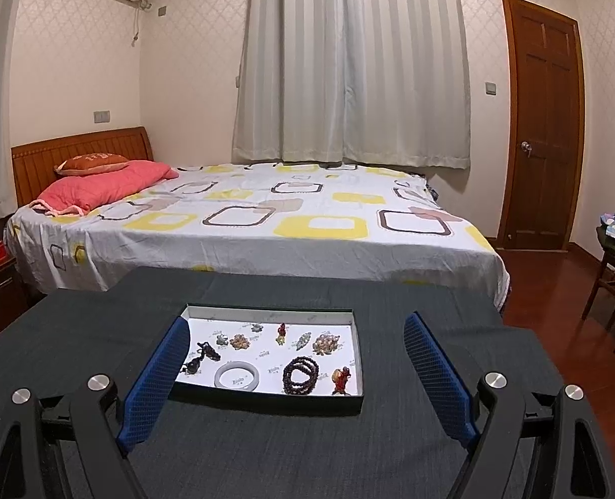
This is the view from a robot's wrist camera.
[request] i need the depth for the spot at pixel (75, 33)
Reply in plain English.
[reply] Relative to the camera, the spot at pixel (75, 33) sits at a depth of 1.23 metres.
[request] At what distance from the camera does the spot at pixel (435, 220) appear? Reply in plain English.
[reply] The range from the camera to the spot at pixel (435, 220) is 0.95 metres.
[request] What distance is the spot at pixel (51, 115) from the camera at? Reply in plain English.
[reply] The spot at pixel (51, 115) is at a depth of 1.28 metres.
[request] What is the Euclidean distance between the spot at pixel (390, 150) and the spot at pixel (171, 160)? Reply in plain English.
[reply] Taking depth into account, the spot at pixel (390, 150) and the spot at pixel (171, 160) are 1.71 metres apart.
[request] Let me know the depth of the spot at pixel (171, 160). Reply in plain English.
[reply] From the look of it, the spot at pixel (171, 160) is 2.29 metres from the camera.
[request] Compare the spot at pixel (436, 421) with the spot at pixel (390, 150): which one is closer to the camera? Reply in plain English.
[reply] Comparing how far the spot at pixel (436, 421) and the spot at pixel (390, 150) are from the camera, the nearer is the spot at pixel (436, 421).
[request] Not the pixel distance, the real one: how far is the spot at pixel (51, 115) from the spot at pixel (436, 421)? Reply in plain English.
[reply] A straight line from the spot at pixel (51, 115) to the spot at pixel (436, 421) would be 2.24 metres long.
